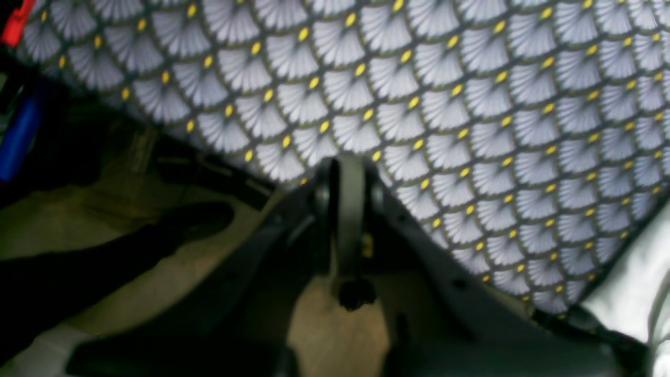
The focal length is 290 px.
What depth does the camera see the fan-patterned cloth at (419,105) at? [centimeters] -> 17.8 cm
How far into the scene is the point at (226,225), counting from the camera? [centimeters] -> 101.5 cm
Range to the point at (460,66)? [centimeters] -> 17.2 cm
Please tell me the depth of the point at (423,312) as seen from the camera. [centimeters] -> 6.9 cm
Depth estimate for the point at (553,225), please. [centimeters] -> 20.2 cm
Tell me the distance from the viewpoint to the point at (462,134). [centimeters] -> 18.4 cm
